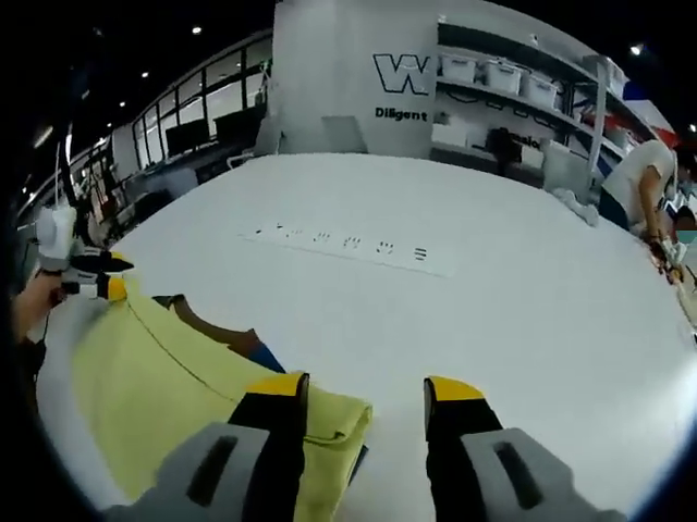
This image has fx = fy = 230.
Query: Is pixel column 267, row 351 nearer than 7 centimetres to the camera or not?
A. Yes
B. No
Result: B.
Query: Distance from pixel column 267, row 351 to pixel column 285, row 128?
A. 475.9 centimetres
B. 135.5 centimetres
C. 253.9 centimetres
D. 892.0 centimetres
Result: C.
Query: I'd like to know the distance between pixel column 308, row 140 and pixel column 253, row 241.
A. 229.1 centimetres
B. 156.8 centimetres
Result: A.
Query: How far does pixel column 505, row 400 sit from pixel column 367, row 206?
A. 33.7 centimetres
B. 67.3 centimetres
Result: A.
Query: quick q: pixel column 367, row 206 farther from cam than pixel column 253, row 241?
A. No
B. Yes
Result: B.
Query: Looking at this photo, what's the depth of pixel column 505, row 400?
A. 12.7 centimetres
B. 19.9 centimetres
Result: A.
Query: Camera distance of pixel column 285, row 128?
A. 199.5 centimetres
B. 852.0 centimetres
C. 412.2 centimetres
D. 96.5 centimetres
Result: A.
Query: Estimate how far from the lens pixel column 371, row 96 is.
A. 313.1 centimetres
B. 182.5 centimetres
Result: B.
